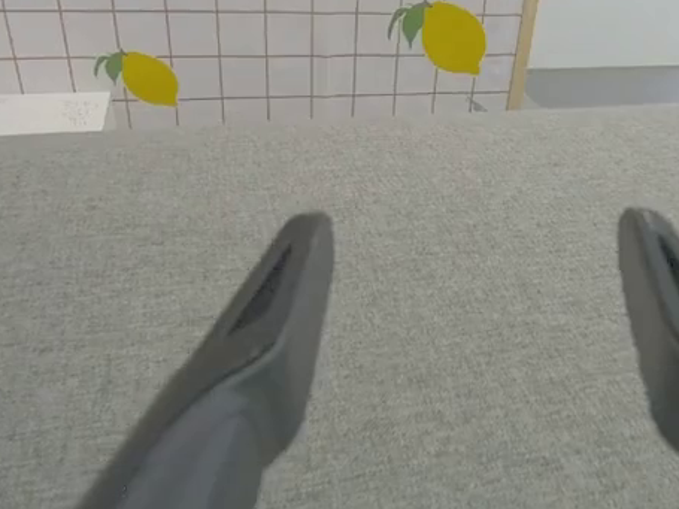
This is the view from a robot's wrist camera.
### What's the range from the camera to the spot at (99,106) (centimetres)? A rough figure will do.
Around 80 cm.

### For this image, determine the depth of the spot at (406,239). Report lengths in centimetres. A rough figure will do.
Around 25 cm.

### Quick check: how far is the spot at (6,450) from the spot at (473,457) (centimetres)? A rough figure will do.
Around 11 cm.

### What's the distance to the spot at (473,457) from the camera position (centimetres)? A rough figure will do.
Around 18 cm.

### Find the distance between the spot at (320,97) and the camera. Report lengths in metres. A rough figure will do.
Around 0.85 m.

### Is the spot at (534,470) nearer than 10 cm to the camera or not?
No.

